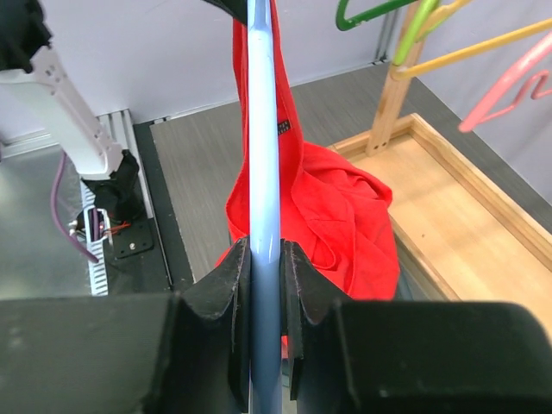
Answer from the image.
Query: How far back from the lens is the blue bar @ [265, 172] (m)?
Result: 0.126
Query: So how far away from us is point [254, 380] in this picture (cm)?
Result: 10.9
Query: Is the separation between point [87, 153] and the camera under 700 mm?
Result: Yes.
